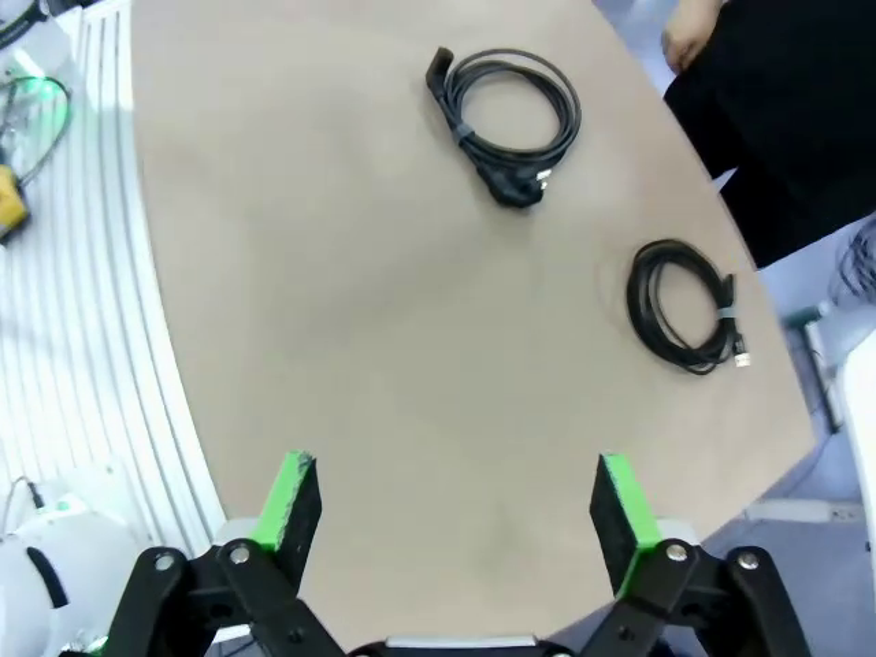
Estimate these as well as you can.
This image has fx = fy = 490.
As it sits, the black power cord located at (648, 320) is 2.2 cm tall.
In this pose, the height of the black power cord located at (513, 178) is 3.1 cm.
